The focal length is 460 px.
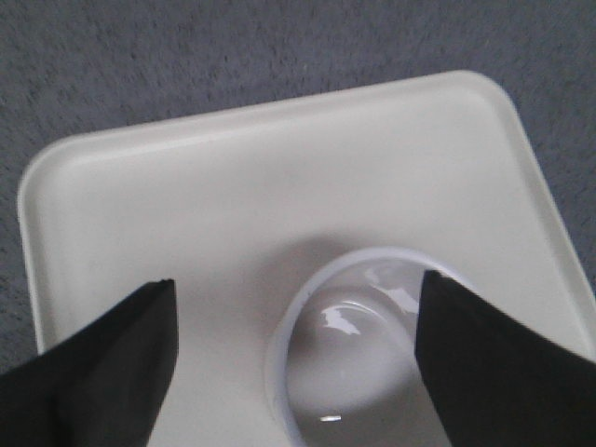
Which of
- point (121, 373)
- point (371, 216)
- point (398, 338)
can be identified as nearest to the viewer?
point (121, 373)

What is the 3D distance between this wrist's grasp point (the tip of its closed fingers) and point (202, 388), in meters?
0.140

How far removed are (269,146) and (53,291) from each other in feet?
0.460

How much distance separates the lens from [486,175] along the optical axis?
30.0 centimetres

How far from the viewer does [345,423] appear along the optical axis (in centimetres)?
24.0

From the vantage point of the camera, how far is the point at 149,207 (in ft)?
0.843

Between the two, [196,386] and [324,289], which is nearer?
[196,386]

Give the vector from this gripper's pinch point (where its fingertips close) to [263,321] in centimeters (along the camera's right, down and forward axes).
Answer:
(-1.9, 3.0, 13.2)

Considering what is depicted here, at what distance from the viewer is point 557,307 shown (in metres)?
0.281

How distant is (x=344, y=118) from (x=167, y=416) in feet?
0.642

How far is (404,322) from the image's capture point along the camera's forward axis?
26.2 centimetres

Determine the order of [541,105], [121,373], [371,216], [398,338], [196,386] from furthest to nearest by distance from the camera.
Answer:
[541,105] > [371,216] > [398,338] > [196,386] > [121,373]

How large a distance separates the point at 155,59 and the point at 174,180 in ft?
0.269

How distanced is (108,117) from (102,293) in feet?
0.336

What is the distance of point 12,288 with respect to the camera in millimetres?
234

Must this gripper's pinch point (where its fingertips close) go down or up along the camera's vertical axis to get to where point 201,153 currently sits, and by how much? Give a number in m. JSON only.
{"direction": "up", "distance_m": 0.063}

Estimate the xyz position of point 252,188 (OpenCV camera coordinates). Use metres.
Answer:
(-0.027, -0.010, 0.271)

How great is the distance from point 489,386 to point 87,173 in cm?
23.6

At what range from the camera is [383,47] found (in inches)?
12.61

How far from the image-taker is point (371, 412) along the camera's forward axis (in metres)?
0.244

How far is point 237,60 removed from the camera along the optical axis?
0.297m

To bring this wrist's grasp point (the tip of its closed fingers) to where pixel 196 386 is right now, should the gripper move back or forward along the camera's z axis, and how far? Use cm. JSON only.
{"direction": "forward", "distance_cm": 11.7}

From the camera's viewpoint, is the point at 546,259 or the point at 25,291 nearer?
the point at 25,291

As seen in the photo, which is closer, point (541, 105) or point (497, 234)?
point (497, 234)

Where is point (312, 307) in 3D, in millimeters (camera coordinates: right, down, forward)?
(7, 57, 256)

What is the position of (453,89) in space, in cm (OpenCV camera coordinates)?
(10.6, -7.9, 31.7)

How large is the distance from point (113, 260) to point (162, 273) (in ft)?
0.087
